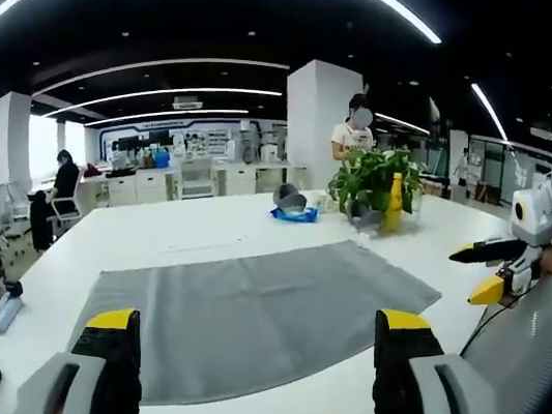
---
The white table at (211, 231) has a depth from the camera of 69.5 cm.
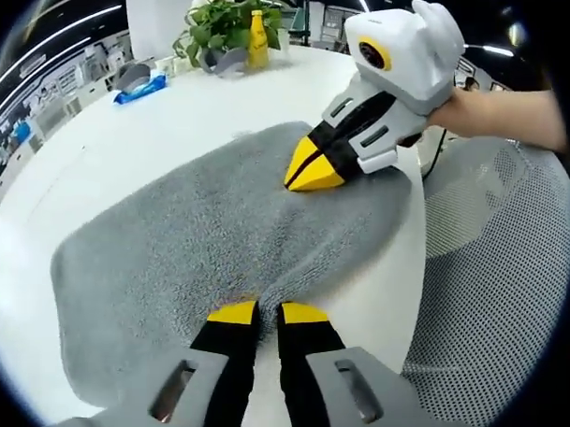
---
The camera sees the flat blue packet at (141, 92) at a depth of 37.0 cm.
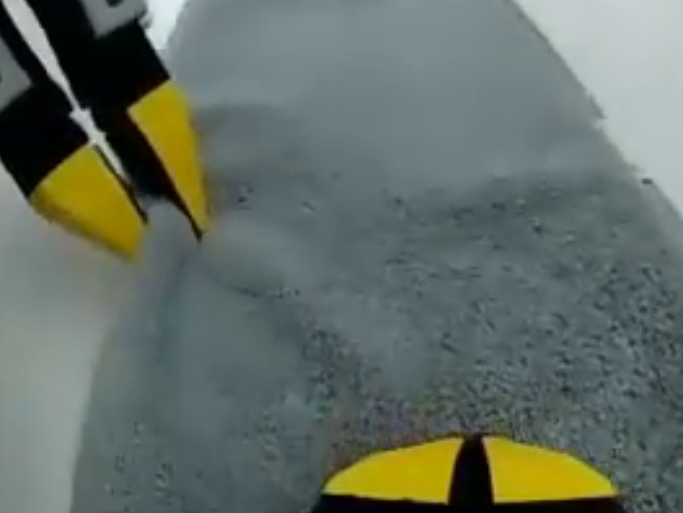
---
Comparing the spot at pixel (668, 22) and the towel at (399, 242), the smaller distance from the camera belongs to the towel at (399, 242).
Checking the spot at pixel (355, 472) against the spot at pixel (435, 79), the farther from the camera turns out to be the spot at pixel (435, 79).
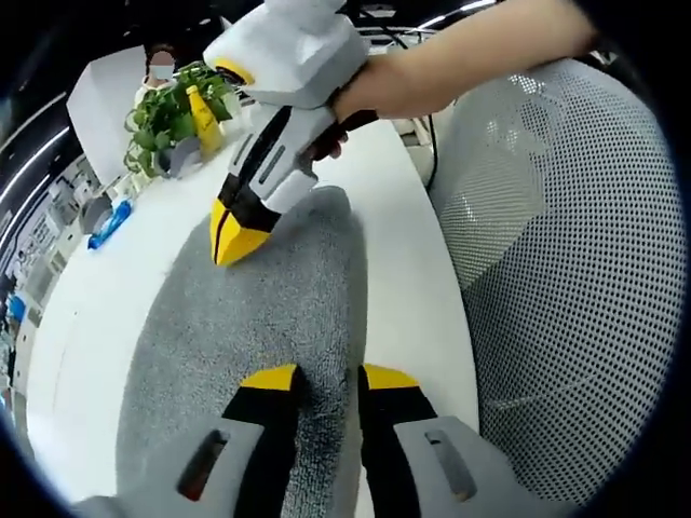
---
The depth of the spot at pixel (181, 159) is 39.7 cm.
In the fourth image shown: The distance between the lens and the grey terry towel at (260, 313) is 13.7 cm.
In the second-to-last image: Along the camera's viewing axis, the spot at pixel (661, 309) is 13.3 cm out.
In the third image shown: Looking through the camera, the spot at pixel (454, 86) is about 21.9 cm away.
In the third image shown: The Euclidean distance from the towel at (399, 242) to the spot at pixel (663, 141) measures 12.9 cm.
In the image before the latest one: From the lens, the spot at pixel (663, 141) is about 19.9 cm away.
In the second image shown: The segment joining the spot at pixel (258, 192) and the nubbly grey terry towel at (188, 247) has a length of 7.6 cm.
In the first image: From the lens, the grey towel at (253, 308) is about 34.7 cm away.
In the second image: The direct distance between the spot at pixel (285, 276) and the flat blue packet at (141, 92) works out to 60.8 cm.
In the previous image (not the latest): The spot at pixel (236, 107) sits 22.0 cm from the camera.
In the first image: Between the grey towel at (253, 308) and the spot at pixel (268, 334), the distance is 6.7 cm.
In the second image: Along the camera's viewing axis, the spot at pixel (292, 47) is 106.0 cm out.
